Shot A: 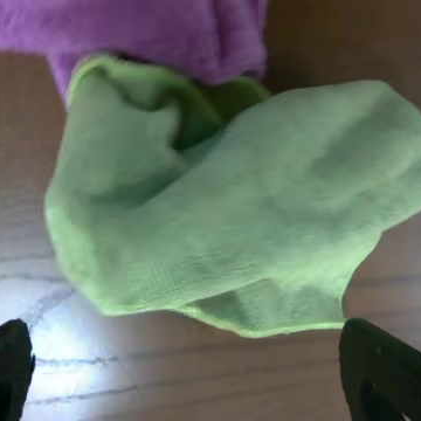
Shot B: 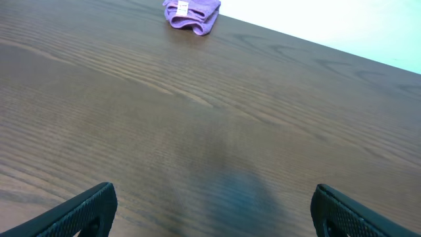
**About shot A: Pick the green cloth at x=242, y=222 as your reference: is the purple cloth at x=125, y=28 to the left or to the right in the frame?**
left

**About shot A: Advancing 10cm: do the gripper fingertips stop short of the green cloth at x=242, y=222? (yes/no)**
no

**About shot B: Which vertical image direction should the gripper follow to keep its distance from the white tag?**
down

